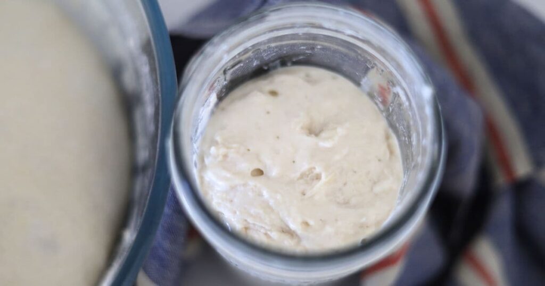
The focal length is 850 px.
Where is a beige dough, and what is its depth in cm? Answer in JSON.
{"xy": [299, 161], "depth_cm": 32.7}
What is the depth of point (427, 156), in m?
0.311
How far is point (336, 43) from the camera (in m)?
0.353
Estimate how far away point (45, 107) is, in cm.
36.3
